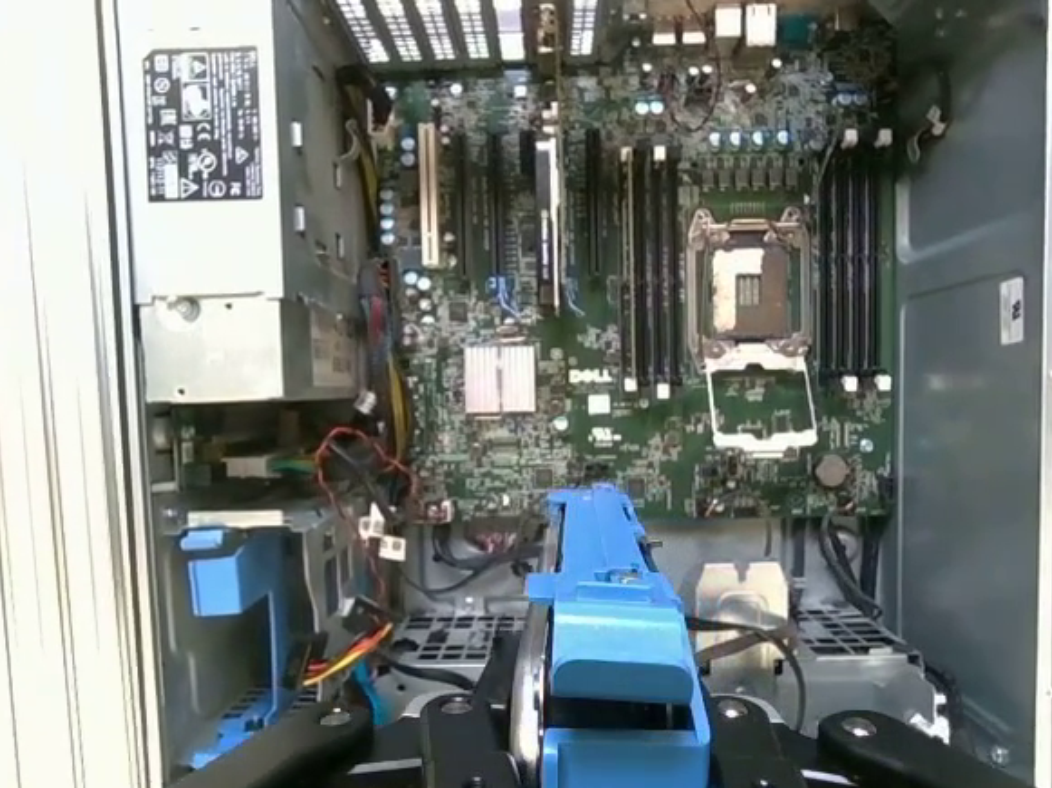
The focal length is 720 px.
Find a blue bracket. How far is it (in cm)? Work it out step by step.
Position in the image: (620, 647)
Opposite edges: (549, 671), (691, 663)
Apparent size = sqrt((691 - 549)^2 + (671 - 663)^2) = 142 px
Actual size ≈ 2.0 cm
Depth = focal length * actual size / apparent size = 720 * 2.0 / 142 = 10.1 cm
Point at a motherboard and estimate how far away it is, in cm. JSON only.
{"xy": [640, 245], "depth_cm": 44.7}
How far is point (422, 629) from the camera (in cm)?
45.2
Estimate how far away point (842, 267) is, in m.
0.45
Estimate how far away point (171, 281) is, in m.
0.31
